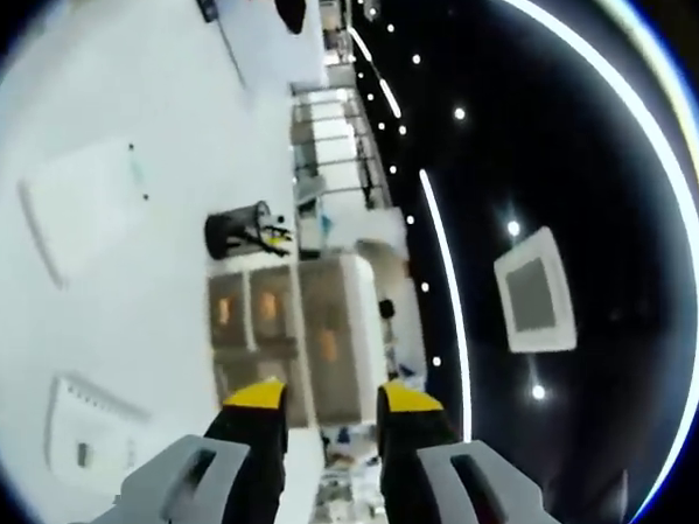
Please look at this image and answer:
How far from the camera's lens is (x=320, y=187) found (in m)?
2.425

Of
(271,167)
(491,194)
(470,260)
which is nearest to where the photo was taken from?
(271,167)

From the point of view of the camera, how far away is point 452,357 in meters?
4.082

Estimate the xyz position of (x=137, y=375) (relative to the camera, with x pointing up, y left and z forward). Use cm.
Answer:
(-10.6, 19.9, 15.0)

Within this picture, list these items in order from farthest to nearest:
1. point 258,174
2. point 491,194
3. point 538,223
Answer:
point 491,194
point 538,223
point 258,174

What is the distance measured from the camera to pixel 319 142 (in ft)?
16.326

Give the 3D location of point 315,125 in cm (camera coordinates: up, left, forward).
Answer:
(303.8, 71.5, 486.2)

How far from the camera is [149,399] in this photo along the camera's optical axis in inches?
6.10

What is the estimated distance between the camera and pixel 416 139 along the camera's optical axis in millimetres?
3968

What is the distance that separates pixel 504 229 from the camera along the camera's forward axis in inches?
90.98

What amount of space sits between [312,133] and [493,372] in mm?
5627

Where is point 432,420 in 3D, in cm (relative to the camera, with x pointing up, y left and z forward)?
(-5.5, -3.0, 7.0)

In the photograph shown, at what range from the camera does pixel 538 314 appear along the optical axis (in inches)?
60.62

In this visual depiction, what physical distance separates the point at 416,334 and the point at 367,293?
16.846 feet

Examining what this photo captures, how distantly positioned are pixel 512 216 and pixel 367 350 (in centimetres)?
256.5

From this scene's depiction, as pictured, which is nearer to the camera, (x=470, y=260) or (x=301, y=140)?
(x=470, y=260)

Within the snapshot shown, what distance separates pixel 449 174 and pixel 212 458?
3.826m

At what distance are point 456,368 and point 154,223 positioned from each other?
4700 mm

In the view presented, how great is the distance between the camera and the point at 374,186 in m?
5.366

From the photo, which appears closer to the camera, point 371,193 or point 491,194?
point 491,194

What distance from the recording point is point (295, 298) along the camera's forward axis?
311 mm

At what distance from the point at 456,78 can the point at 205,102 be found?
334.5cm

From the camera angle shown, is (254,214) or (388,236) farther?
(388,236)
